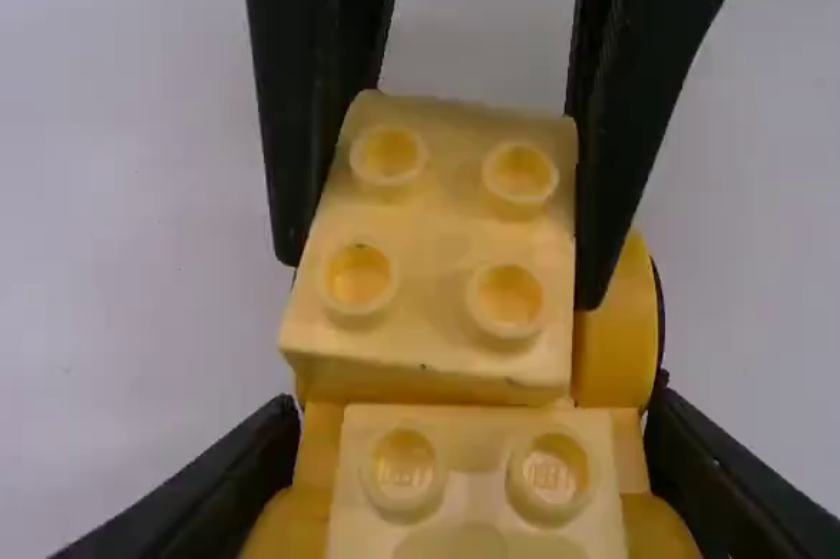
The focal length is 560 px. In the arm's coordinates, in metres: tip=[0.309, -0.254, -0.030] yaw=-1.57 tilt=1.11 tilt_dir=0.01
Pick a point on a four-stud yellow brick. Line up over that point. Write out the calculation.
Four-stud yellow brick: at (436, 247)
Where the gripper would land: (473, 423)
Error right in the image ≈ -0.003 m
Error up in the image ≈ 0.008 m
Image right, in the arm's axes = (cos(yaw), sin(yaw)) = (cos(-1.57), sin(-1.57)) = (0.001, -1.000)
Image up, in the arm's axes = (-sin(yaw), cos(yaw)) = (1.000, 0.001)
Move = error right × image right + error up × image up = -0.003 × (0.001, -1.000) + 0.008 × (1.000, 0.001) = (0.008, 0.003) m
Goal = tip + move = (0.309, -0.254) + (0.008, 0.003) = (0.317, -0.251) m
Distance to move = √(0.008² + 0.003²) = 0.009 m
Already lined up (within 0.02 m)? 0.009 < 0.02, so yes
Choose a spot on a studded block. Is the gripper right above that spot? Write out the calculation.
Studded block: at (480, 483)
Where the gripper would land: (473, 423)
Error right in the image ≈ 0.002 m
Error up in the image ≈ -0.016 m
Image right, in the arm's axes = (cos(yaw), sin(yaw)) = (cos(-1.57), sin(-1.57)) = (0.001, -1.000)
Image up, in the arm's axes = (-sin(yaw), cos(yaw)) = (1.000, 0.001)
Move = error right × image right + error up × image up = 0.002 × (0.001, -1.000) + (-0.016) × (1.000, 0.001) = (-0.016, -0.002) m
Goal = tip + move = (0.309, -0.254) + (-0.016, -0.002) = (0.293, -0.256) m
Distance to move = √((-0.016)² + (-0.002)²) = 0.016 m
Lined up (within 0.02 m)? 0.016 < 0.02, so yes
